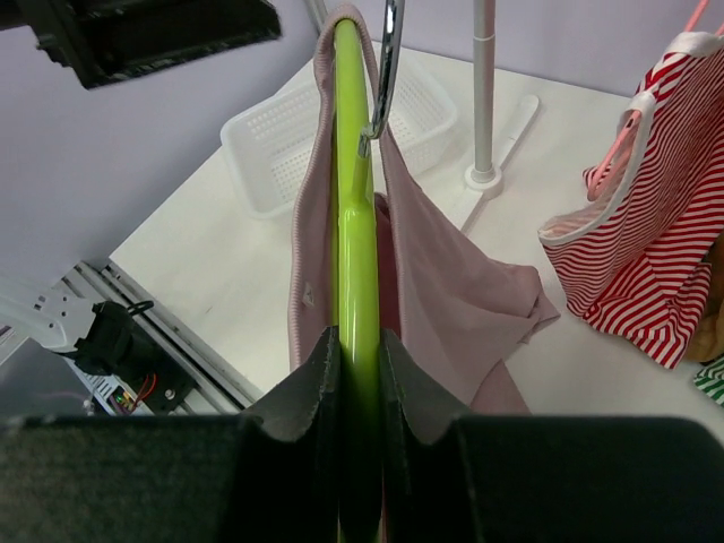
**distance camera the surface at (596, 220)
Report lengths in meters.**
0.367 m

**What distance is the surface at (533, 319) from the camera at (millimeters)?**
537 mm

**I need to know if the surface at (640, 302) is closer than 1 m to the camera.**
yes

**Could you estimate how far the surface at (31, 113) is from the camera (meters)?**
0.678 m

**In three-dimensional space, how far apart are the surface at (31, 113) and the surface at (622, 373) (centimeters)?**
90.7 cm

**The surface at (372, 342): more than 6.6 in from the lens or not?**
no

